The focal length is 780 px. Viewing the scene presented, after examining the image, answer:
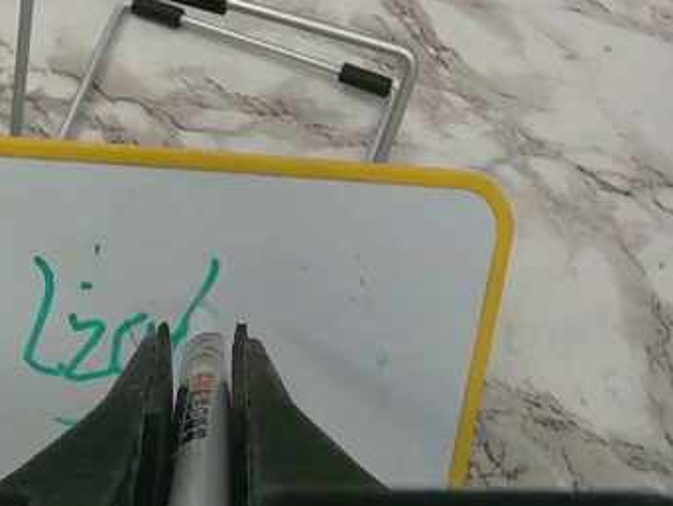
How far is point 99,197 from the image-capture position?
23.6 centimetres

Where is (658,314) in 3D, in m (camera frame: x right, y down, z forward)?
(0.151, 0.029, 0.387)

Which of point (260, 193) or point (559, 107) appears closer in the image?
point (260, 193)

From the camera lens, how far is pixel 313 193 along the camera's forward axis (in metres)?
0.246

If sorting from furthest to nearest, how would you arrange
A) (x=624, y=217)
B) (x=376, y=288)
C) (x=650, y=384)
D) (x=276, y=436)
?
(x=624, y=217)
(x=650, y=384)
(x=376, y=288)
(x=276, y=436)

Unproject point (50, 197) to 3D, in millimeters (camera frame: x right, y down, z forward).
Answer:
(-90, -17, 233)

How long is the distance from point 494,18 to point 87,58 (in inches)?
8.52

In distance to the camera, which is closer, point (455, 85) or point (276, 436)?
point (276, 436)

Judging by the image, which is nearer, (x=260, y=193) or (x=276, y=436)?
(x=276, y=436)

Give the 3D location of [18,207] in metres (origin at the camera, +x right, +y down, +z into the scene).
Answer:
(-0.099, -0.014, 0.231)

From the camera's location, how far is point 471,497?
0.036 meters

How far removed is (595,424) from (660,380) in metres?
0.039

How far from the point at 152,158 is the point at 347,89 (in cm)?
18.2

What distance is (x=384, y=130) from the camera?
0.388 m

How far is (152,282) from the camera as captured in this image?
24.5 cm

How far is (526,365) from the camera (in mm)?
369

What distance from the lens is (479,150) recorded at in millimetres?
400

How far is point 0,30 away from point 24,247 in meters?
0.201

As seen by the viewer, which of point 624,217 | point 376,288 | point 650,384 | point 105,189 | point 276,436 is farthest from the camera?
point 624,217

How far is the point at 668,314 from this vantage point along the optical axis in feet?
1.272

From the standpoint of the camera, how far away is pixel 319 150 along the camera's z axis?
1.271 ft

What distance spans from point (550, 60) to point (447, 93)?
0.060 meters

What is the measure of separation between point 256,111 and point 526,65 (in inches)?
5.69
